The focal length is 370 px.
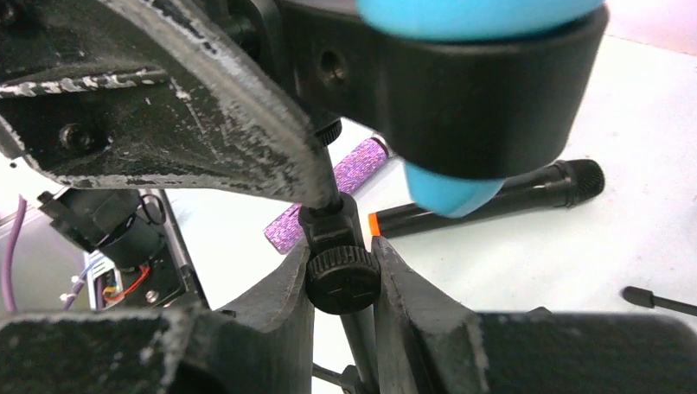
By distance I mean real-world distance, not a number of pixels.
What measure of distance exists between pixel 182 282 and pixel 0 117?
40.6 cm

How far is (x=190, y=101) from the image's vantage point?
0.065 metres

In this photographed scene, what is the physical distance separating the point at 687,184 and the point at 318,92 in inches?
18.40

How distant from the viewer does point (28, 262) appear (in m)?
0.563

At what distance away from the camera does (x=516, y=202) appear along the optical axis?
1.259ft

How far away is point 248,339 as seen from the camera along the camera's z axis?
43mm

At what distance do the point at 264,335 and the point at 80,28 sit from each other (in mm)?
68

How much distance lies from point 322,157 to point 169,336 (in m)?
0.036

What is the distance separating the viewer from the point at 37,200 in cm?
37.5

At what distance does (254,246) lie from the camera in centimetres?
47.0

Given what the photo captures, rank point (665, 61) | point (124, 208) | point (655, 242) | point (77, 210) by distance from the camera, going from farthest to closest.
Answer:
point (665, 61)
point (124, 208)
point (77, 210)
point (655, 242)

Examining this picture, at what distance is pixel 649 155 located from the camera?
41.6 centimetres

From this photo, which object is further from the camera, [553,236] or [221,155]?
[553,236]

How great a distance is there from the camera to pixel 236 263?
0.460 meters

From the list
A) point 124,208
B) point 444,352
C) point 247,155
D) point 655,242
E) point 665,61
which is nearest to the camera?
point 444,352

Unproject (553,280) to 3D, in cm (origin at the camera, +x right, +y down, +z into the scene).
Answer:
(19.3, 7.9, 34.8)

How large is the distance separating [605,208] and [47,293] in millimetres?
704

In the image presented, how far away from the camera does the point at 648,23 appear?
0.550 m

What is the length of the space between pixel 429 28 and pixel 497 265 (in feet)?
1.194

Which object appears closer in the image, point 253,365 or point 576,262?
point 253,365

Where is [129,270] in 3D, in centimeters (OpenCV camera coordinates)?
(-28.3, 9.5, 47.3)

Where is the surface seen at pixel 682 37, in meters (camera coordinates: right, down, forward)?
(0.471, -0.225, 0.526)
